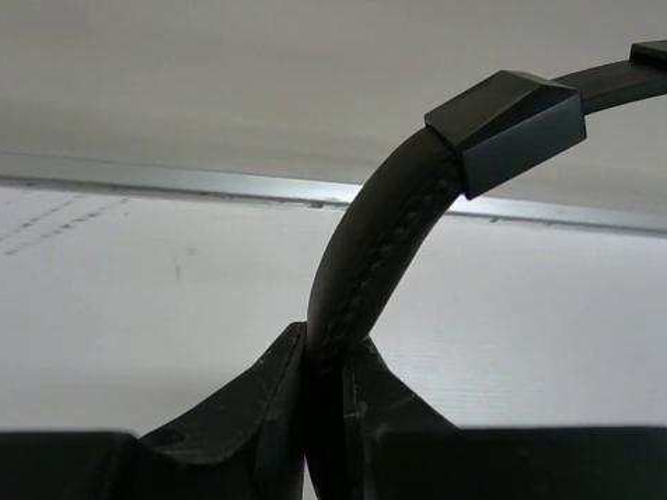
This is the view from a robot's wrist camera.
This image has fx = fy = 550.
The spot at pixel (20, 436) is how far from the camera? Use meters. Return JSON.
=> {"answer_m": 0.035}
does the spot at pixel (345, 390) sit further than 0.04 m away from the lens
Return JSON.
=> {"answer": true}
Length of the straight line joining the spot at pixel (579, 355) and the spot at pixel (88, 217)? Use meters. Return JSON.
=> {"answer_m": 0.472}
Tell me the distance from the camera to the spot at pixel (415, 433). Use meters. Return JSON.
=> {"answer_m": 0.034}
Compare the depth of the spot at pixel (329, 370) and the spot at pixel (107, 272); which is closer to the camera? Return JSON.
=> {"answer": "spot at pixel (329, 370)"}
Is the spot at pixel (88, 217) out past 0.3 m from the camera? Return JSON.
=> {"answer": true}
